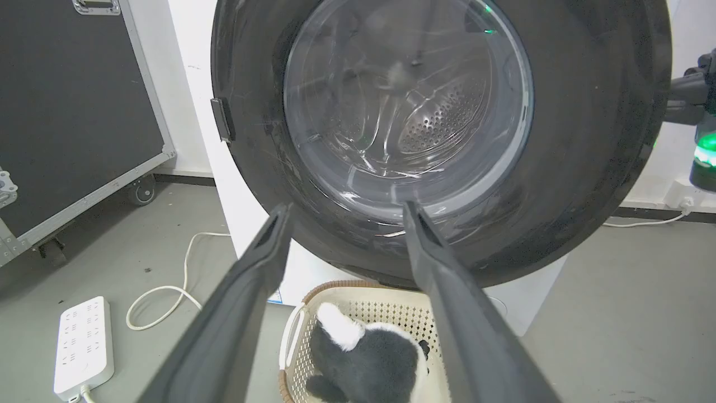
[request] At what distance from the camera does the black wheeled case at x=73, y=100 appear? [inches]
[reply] I'd estimate 30.4 inches.
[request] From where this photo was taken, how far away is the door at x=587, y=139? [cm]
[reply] Roughly 29.4 centimeters.
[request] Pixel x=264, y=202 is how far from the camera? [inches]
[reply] Roughly 17.3 inches from the viewpoint.
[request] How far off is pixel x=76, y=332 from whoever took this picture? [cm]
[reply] Roughly 58.4 centimeters.
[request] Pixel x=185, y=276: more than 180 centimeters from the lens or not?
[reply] no
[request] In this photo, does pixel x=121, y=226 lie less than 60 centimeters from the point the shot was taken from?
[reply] no
